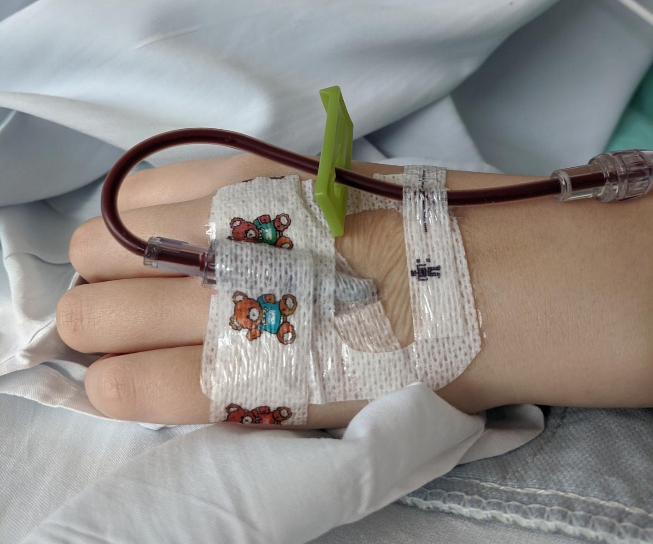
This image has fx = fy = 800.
- From the camera, how far is the transparent plastic connector at [182, 258]? A rough figure will do.
- 0.17 meters.
- The green plastic clamp is how far from the camera? A rough figure will do.
- 0.17 meters.
- the depth at the white gauze tape at [325, 303]? A rough figure will do.
- 0.18 meters.
